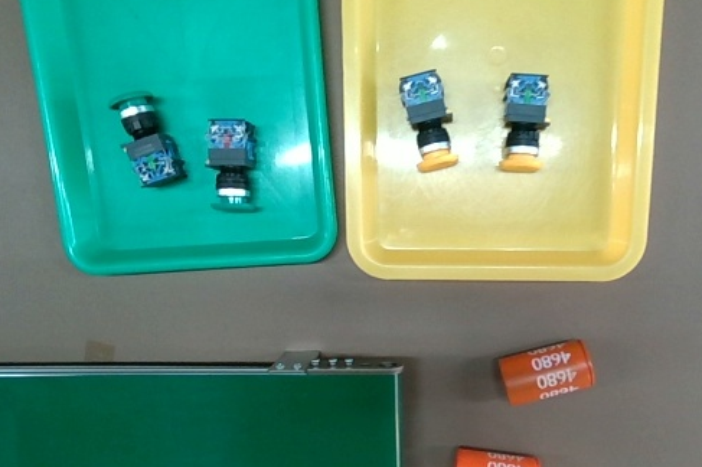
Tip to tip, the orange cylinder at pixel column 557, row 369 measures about 3.1 inches.
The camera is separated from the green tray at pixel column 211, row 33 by 19.4 inches.
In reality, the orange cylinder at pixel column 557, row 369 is 1.7 inches wide.
